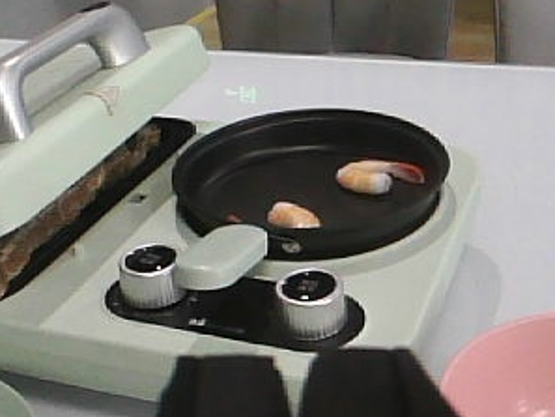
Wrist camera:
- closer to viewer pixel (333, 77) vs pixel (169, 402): pixel (169, 402)
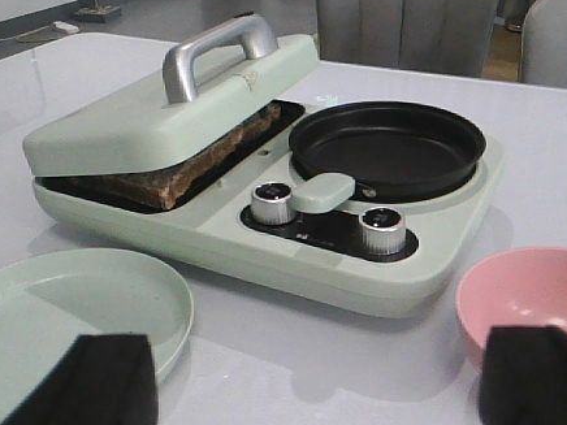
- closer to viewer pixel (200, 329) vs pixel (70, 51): pixel (200, 329)
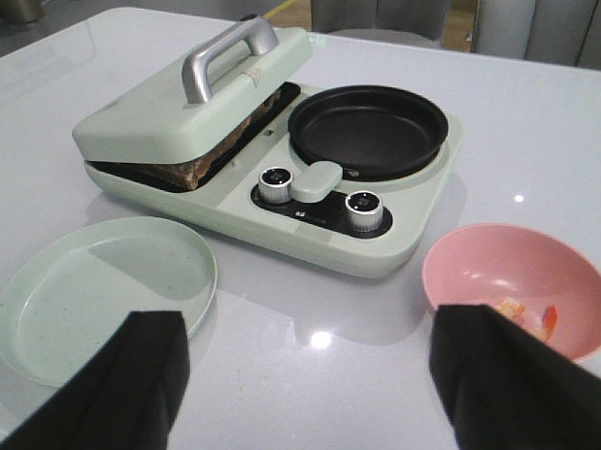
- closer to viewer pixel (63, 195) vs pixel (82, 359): pixel (82, 359)
